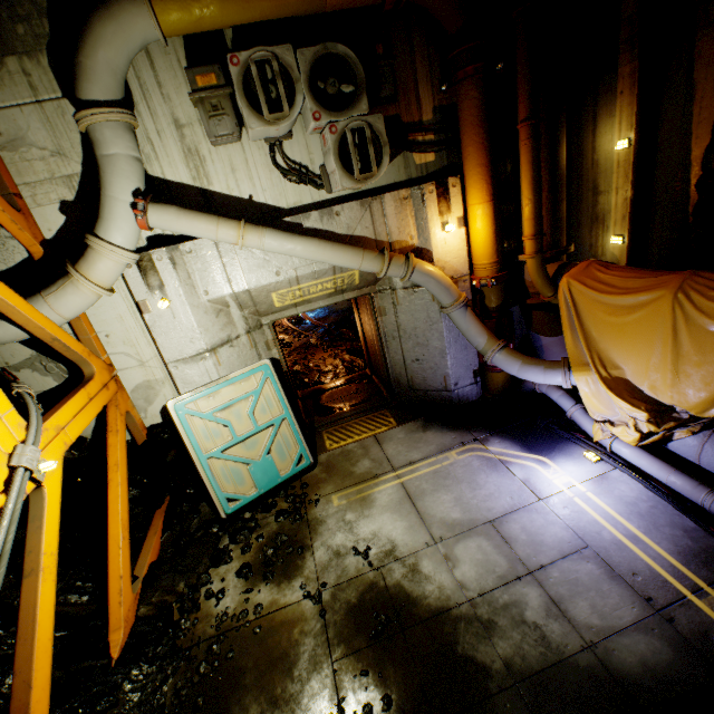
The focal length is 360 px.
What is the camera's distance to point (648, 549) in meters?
3.81

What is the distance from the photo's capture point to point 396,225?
5.71m

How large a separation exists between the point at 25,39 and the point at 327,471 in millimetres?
6900

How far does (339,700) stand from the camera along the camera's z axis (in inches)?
127

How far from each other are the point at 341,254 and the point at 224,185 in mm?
1962

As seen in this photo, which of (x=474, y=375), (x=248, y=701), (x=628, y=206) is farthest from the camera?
(x=474, y=375)

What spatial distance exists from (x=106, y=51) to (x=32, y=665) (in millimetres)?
5950

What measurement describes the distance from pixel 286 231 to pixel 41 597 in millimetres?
4705

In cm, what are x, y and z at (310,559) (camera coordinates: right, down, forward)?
(-60, 262, 462)

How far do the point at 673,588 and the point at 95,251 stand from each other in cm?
729

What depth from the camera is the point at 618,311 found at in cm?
461

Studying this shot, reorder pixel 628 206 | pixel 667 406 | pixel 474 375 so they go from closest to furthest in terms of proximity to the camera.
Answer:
pixel 667 406 → pixel 628 206 → pixel 474 375

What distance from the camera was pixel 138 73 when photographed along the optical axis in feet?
14.9

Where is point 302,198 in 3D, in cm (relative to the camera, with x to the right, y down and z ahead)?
(-83, -245, 550)

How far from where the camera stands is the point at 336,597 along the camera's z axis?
409cm

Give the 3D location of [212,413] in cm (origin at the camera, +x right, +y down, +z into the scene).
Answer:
(-215, 84, 532)

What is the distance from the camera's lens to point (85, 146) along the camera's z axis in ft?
15.3

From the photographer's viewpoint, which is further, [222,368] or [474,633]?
[222,368]

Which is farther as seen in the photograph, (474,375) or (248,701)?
(474,375)

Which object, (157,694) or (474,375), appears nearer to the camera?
(157,694)

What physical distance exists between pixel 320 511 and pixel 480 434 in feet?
9.61

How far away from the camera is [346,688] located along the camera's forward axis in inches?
130

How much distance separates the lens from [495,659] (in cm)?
324
